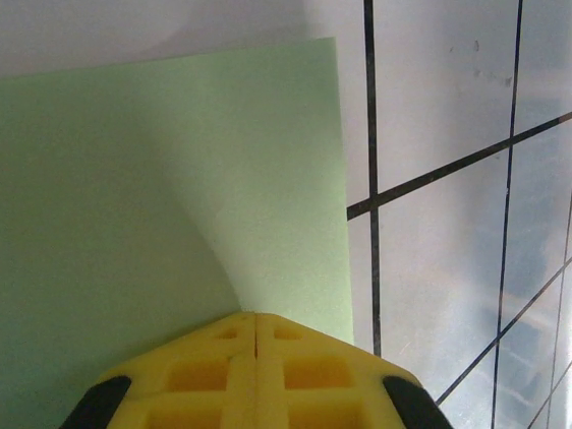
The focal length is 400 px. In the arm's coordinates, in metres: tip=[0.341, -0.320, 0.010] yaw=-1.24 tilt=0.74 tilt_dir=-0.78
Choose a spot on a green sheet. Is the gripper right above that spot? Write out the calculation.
Green sheet: pixel (111, 207)
Going straight down, the gripper lands at: (250, 333)
Error right in the picture: about -0.032 m
Error up in the picture: about 0.034 m
Picture right, in the arm's axes = (cos(yaw), sin(yaw)) = (cos(-1.24), sin(-1.24)) = (0.325, -0.946)
Picture up, in the arm's axes = (-sin(yaw), cos(yaw)) = (0.946, 0.325)
Move = error right * picture right + error up * picture up = -0.032 * (0.325, -0.946) + 0.034 * (0.946, 0.325) = (0.022, 0.041) m
New position = tip + move = (0.341, -0.320) + (0.022, 0.041) = (0.363, -0.279) m
Length of the move = sqrt(0.022^2 + 0.041^2) = 0.047 m
Lined up (within 0.02 m)? 0.047 >= 0.02, so no
